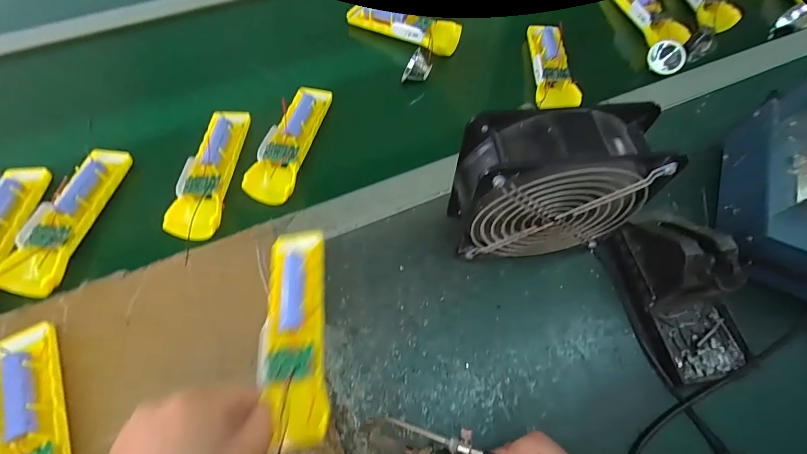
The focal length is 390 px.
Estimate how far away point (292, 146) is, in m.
0.424
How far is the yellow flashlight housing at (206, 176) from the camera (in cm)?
41.5
